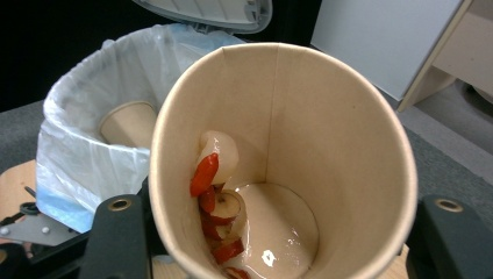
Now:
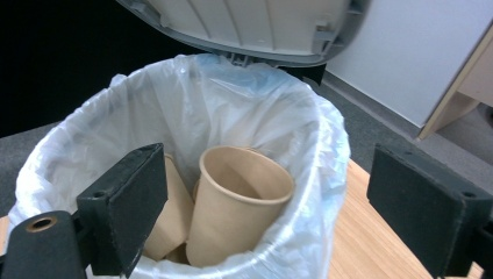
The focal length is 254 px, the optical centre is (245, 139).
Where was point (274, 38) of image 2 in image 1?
[224, 11]
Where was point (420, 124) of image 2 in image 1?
[398, 98]
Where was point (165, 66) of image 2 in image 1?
[145, 34]
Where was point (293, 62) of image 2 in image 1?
[241, 29]
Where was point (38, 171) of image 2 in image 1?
[56, 102]
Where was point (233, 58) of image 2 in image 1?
[197, 27]
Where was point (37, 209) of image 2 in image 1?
[60, 123]
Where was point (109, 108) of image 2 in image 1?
[102, 65]
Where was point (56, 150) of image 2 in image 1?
[66, 91]
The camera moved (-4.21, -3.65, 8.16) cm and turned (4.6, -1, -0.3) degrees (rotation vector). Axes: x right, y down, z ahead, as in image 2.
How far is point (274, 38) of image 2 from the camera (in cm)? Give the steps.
Match in image 1: (224, 11)
Lens distortion: small
Without the rotation = (224, 11) rotated by (-4.6, 1, 0.3) degrees = (230, 36)
Disparity in x = 230 − 274 = -44 px
Pixels from centre = 230 − 245 = -15 px
Depth = (focal length × move right − pixels from centre × move ahead) ÷ disparity = (254 × (-4.21) − (-15) × 8.16) ÷ (-44) = (-1069.34 − (-122.4)) ÷ (-44) = -946.94 ÷ (-44) = 21.5 cm
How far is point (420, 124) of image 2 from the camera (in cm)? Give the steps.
Match in image 1: (398, 98)
Lens distortion: small
Without the rotation = (398, 98) rotated by (-4.6, 1, 0.3) degrees = (403, 119)
Disparity in x = 403 − 420 = -17 px
Pixels from centre = 403 − 245 = 158 px
Depth = (focal length × move right − pixels from centre × move ahead) ÷ disparity = (254 × (-4.21) − 158 × 8.16) ÷ (-17) = (-1069.34 − 1289.28) ÷ (-17) = -2358.62 ÷ (-17) = 138.7 cm
